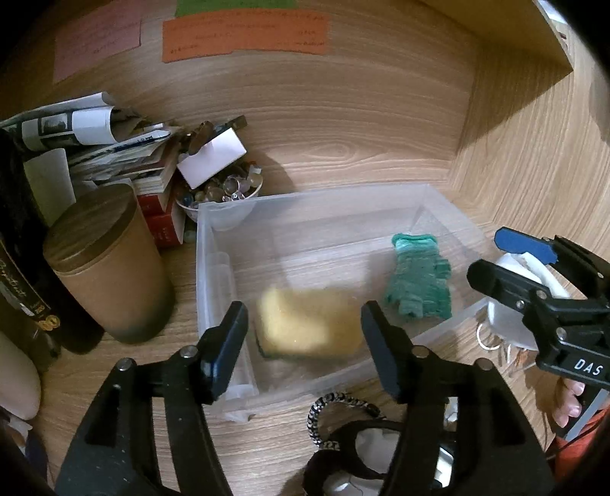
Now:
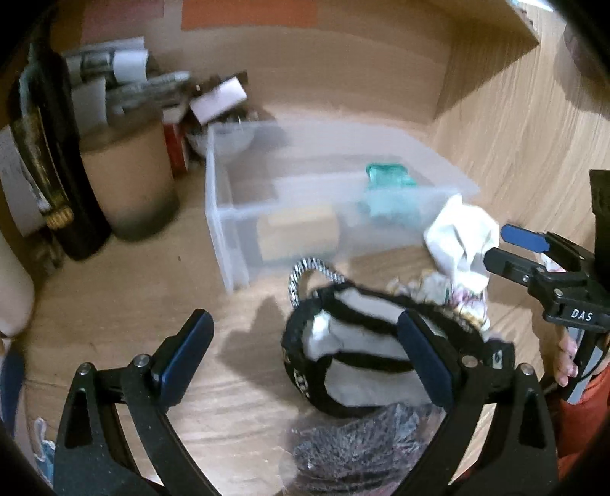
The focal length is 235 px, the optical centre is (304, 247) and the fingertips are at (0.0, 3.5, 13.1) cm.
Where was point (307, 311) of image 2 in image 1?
[328, 465]
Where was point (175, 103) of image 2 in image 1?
[157, 168]
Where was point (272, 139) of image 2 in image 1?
[279, 207]
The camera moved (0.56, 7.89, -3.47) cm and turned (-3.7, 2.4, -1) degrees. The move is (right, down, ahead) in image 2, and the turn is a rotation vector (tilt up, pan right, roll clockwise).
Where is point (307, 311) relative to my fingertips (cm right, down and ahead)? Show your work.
Match in image 1: (328, 465)
Lens distortion: too large to triangulate
Depth ≈ 12.8 cm
Right of the camera = (x - centre x) * depth / focal length = (307 - 304) * 12.8 / 235 = 0.2 cm
Down from the camera = (y - centre y) * depth / focal length = (311 - 247) * 12.8 / 235 = 3.5 cm
Offset = (right, down, depth) - fingertips = (0.2, 3.5, 12.8) - (0.0, 3.5, 13.1) = (0.2, 0.0, -0.3) cm
Between the fingers? yes
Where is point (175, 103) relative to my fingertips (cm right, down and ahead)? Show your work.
Match in image 1: (157, 168)
Lens distortion: too large to triangulate
Depth ≈ 19.9 cm
Right of the camera ≈ -14.7 cm
Down from the camera ≈ -16.4 cm
Offset = (right, down, depth) - fingertips = (-14.7, -16.4, 19.9) - (0.0, 3.5, 13.1) = (-14.7, -19.9, 6.8) cm
Between the fingers? no
